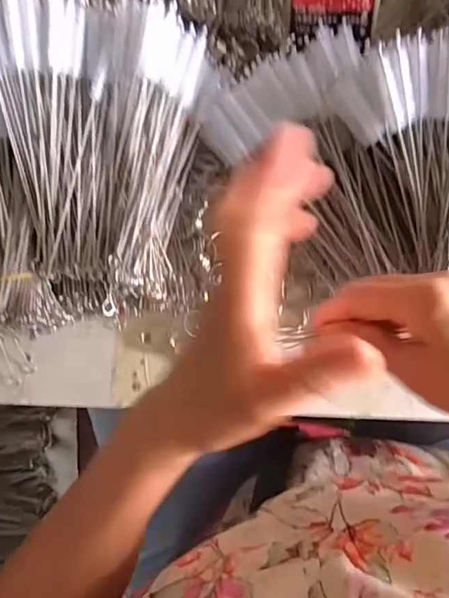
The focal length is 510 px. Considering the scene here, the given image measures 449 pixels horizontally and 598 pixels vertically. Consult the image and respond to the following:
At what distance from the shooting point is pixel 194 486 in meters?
0.454

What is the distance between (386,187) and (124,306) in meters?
0.233

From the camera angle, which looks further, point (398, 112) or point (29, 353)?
point (29, 353)

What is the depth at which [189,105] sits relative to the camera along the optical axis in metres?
0.409

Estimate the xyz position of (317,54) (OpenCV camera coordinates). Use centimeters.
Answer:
(7.6, -19.6, 41.0)

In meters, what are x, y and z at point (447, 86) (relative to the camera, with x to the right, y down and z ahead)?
(0.162, -0.153, 0.365)

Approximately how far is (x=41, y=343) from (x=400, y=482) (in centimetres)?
30.4

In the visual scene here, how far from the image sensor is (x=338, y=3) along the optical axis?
444 mm

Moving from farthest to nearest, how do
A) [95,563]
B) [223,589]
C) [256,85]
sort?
[256,85], [95,563], [223,589]

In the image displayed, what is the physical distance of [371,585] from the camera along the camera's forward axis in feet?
0.728

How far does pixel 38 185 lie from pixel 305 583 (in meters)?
0.329

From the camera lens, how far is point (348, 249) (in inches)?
15.84

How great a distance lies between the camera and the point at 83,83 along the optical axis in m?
0.393

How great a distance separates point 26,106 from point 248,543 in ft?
1.103

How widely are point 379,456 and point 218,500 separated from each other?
0.149 metres

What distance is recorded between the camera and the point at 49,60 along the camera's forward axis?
0.378 m

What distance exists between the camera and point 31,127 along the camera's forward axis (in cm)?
38.8

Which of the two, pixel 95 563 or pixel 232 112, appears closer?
pixel 95 563

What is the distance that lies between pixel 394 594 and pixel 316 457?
0.211 m

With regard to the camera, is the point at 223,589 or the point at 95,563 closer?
the point at 223,589

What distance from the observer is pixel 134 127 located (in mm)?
396

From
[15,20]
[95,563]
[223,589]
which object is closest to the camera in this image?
[223,589]

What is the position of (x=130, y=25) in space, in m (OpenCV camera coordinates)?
(-0.068, -0.201, 0.383)
